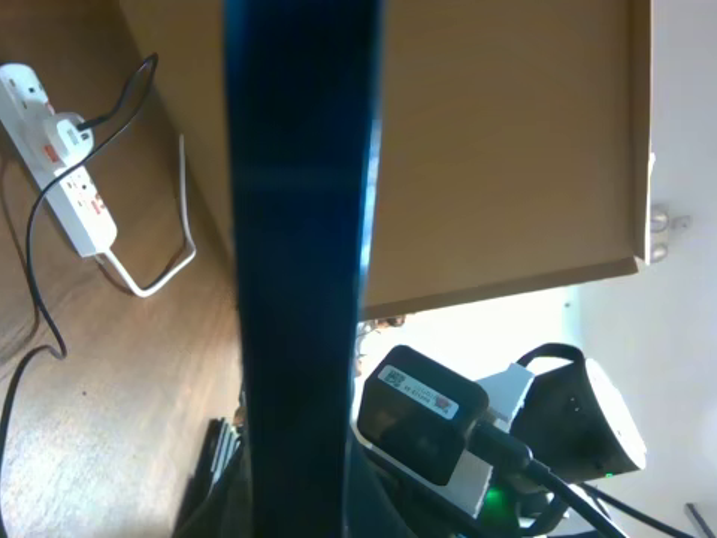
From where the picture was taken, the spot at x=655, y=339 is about 3290mm away.
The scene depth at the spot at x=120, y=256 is 598mm.
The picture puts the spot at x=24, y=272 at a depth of 434mm.
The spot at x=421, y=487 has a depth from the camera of 205mm.
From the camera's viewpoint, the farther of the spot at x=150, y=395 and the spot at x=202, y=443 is the spot at x=202, y=443.
